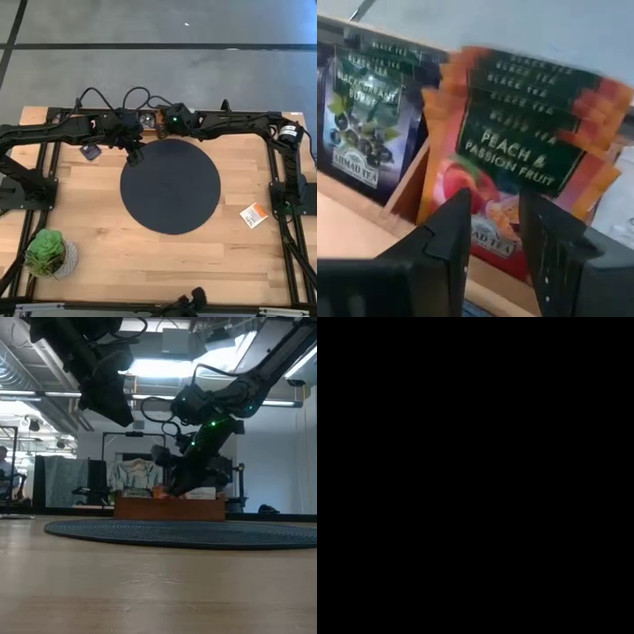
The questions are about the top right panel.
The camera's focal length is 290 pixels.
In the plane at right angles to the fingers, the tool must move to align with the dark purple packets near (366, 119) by 0.07 meters left and 0.02 meters up.
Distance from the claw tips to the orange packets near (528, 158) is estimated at 0.02 meters.
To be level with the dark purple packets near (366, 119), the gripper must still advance 0.05 meters.
